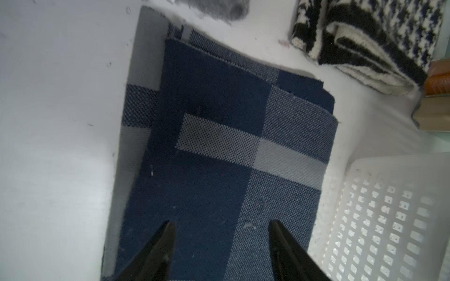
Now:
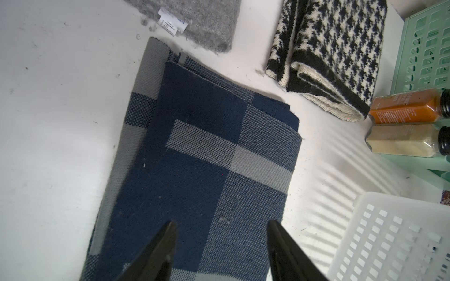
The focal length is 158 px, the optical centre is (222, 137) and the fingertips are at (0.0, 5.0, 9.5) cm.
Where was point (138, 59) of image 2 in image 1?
[130, 40]
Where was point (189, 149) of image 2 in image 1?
[203, 149]
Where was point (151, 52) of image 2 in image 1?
[145, 28]
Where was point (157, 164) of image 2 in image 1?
[167, 170]
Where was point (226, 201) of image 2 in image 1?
[251, 204]
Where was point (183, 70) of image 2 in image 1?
[188, 48]
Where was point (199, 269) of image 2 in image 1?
[224, 280]
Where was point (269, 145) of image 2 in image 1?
[299, 134]
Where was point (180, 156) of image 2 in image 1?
[194, 158]
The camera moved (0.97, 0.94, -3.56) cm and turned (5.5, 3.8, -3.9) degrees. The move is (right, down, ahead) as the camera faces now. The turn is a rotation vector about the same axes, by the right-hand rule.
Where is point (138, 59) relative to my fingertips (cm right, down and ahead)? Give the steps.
Same point in image 1: (130, 40)
Lens distortion: small
Corrected for the turn = (130, 40) rotated by (-5.5, -3.8, 3.9) degrees = (127, 50)
Parallax in x = 127 - 138 = -11 px
Pixels from centre = 127 - 222 = -95 px
Depth = (focal length * move right - pixels from centre * move ahead) / parallax = (158 * 0.97 - (-95) * (-3.56)) / (-11) = (153.26 - 338.2) / (-11) = -184.94 / (-11) = 16.8 cm
Right of the camera ≈ -9.0 cm
Down from the camera ≈ -7.8 cm
Offset = (right, down, depth) - fingertips = (-9.0, -7.8, 16.8) - (0.0, 5.0, 9.5) = (-9.0, -12.8, 7.3) cm
Is that point where the fingertips would close? no
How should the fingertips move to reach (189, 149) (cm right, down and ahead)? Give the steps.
Same point in image 1: (203, 149)
Lens distortion: small
Corrected for the turn = (203, 149) rotated by (-5.5, -3.8, 3.9) degrees = (191, 163)
Parallax in y = 163 - 149 = 14 px
Pixels from centre = 163 - 137 = 26 px
Depth = (focal length * move down - pixels from centre * move ahead) / parallax = (158 * 0.94 - 26 * (-3.56)) / 14 = (148.52 - (-92.56)) / 14 = 241.08 / 14 = 17.2 cm
Right of the camera = (x - centre x) * depth / focal length = (189 - 222) * 17.2 / 158 = -3.6 cm
Down from the camera = (y - centre y) * depth / focal length = (149 - 137) * 17.2 / 158 = 1.3 cm
Offset = (right, down, depth) - fingertips = (-3.6, 1.3, 17.2) - (0.0, 5.0, 9.5) = (-3.6, -3.7, 7.7) cm
Is that point where the fingertips would close? no
